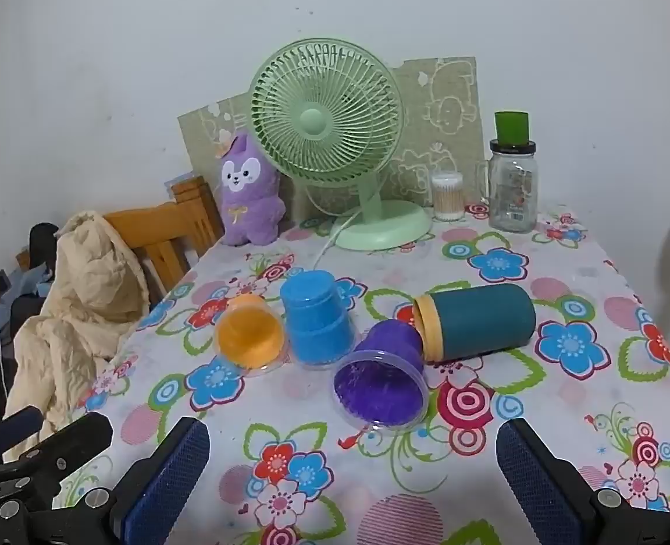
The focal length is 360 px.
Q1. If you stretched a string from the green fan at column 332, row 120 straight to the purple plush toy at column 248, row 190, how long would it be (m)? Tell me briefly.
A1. Best guess: 0.263 meters.

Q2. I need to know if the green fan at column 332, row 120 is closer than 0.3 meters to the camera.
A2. no

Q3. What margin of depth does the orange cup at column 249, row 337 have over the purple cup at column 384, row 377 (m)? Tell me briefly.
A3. Just about 0.088 meters.

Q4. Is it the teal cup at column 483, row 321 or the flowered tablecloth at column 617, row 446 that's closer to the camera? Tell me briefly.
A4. The flowered tablecloth is closer.

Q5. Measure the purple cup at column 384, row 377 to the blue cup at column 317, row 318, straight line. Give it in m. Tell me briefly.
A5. My estimate is 0.081 meters.

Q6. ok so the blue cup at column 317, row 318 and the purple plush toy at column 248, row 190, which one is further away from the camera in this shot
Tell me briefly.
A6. That's the purple plush toy.

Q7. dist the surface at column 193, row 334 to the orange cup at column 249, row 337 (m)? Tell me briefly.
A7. 0.126 meters

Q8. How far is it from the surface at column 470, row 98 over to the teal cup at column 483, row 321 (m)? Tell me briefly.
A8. 0.456 meters

